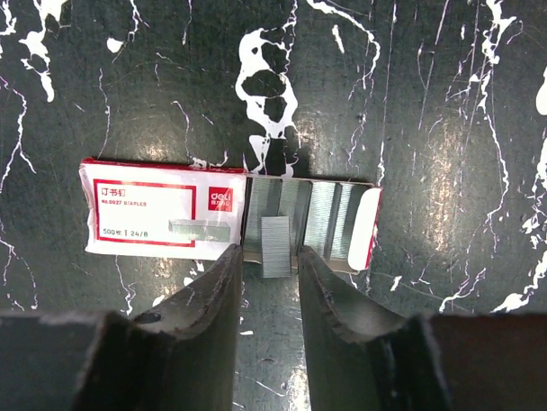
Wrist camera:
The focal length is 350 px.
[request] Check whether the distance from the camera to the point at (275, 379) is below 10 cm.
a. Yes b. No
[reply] b. No
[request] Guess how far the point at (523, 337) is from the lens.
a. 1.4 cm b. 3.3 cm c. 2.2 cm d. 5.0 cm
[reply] b. 3.3 cm
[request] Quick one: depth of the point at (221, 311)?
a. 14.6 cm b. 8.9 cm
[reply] b. 8.9 cm
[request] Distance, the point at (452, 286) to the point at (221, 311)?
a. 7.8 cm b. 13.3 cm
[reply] b. 13.3 cm
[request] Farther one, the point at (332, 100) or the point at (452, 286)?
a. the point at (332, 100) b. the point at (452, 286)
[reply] b. the point at (452, 286)
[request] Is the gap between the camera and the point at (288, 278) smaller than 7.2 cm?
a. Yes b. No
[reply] b. No
